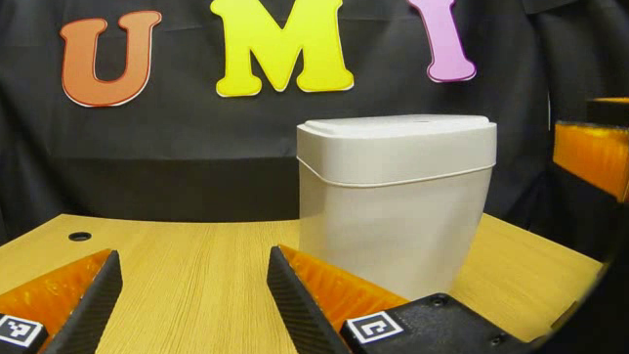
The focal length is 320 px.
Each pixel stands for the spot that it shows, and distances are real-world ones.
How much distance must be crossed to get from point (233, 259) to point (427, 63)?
704mm

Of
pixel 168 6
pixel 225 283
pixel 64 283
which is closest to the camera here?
pixel 64 283

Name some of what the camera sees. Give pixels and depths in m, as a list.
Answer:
- desk (184, 253): 0.522 m
- bin (396, 199): 0.256 m

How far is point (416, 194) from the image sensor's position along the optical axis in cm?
25.8

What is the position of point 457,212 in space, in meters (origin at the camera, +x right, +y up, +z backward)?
(0.139, -0.043, -0.275)

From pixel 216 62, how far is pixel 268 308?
23.90 inches

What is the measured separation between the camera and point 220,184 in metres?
0.686

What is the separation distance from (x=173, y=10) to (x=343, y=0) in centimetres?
45.4

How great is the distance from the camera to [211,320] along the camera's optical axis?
0.353 meters

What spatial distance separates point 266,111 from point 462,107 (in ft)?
1.820

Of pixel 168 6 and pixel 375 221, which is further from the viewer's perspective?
pixel 168 6

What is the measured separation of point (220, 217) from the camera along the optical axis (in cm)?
70.7

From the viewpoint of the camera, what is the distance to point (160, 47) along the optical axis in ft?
2.066

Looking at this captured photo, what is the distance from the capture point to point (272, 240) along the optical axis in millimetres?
615

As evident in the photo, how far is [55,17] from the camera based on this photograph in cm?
51.2

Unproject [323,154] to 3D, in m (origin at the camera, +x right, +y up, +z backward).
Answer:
(0.008, 0.022, -0.266)

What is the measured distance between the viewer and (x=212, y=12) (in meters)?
0.638

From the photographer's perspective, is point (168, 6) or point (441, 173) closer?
point (441, 173)
